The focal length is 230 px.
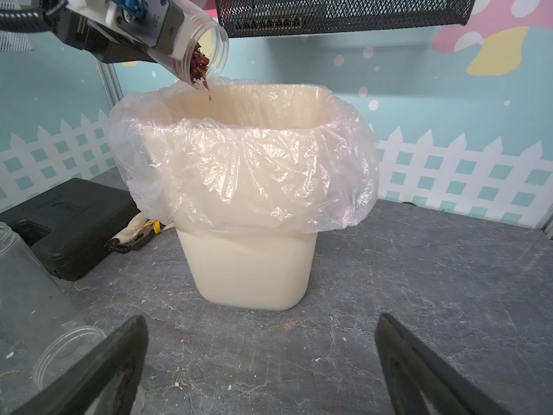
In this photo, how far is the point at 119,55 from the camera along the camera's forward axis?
0.712 ft

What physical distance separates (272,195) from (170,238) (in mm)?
371

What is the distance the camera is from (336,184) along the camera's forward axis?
0.622ft

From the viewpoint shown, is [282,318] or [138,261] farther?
[138,261]

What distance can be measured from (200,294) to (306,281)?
174 mm

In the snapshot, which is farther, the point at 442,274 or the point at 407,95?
the point at 407,95

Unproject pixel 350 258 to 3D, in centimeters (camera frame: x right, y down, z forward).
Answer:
(13.5, 8.8, 44.5)

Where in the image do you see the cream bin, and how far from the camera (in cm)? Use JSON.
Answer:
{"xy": [247, 265], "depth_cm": 28.5}

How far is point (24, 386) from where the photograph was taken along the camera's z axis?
0.27 metres

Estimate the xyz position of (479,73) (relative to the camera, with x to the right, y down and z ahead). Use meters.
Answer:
(0.391, -0.243, 0.469)

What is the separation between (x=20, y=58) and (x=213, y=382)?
32.31 inches

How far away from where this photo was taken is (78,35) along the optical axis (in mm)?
181

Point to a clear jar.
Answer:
(201, 54)

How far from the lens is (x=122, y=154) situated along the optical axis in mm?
226

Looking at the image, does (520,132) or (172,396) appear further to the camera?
(520,132)

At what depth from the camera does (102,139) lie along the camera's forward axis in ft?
2.49

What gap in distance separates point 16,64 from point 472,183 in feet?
3.73

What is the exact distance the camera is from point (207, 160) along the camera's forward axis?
0.596 feet

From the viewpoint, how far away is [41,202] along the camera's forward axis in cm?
45.4
